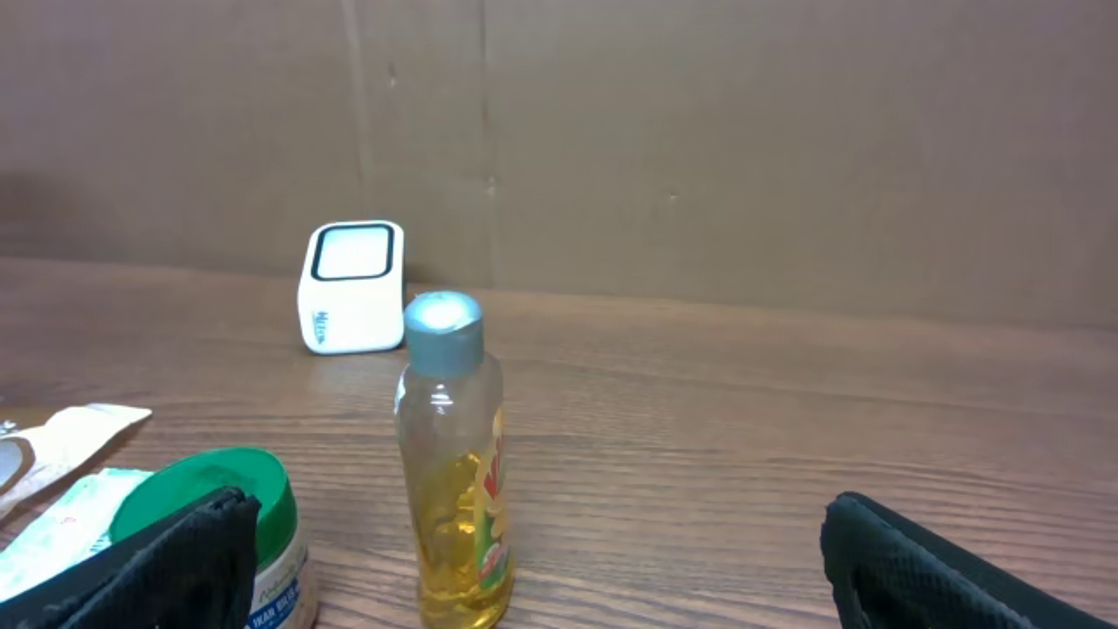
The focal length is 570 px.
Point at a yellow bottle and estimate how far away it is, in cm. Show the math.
Position in the image: (451, 387)
Edge pixels: (404, 463), (502, 457)
Span in pixels = sqrt((502 - 404)^2 + (463 - 457)^2) = 98 px
Physical span: about 4.1 cm
Distance from the camera = focal length * physical span / span in pixels = 570 * 4.1 / 98 = 23.8 cm
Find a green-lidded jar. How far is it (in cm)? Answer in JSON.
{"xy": [247, 469], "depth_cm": 25.4}
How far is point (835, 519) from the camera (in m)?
0.091
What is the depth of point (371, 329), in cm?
50.7
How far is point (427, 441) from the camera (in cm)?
22.9
